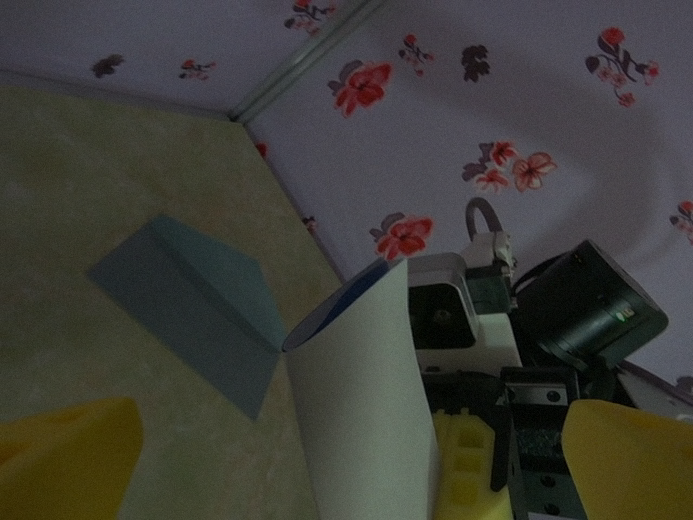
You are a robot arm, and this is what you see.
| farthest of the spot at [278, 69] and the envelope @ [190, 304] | spot at [278, 69] |
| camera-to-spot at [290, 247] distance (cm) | 70 |
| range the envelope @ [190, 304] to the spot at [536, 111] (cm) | 60 |
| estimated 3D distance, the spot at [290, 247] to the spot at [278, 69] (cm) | 33 |
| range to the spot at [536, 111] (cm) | 68 |
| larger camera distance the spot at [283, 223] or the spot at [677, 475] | spot at [283, 223] |
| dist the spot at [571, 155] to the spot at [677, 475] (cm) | 71 |
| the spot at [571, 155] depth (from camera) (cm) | 68 |
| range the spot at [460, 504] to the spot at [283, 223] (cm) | 61 |
